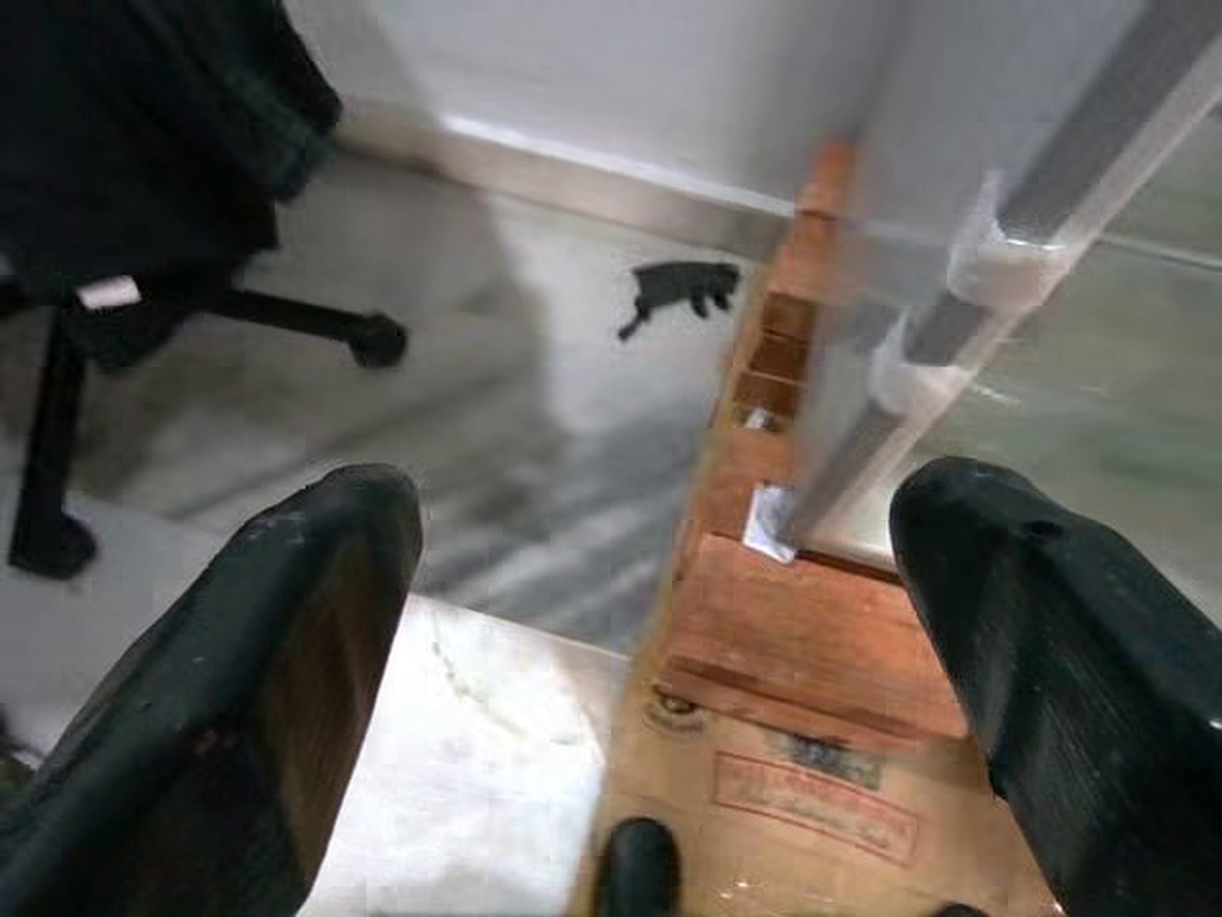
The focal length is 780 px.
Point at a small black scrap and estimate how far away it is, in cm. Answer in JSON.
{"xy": [673, 281], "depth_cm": 86.8}
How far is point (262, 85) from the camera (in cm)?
43.6
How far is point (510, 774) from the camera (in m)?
0.672
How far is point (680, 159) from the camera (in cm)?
82.6
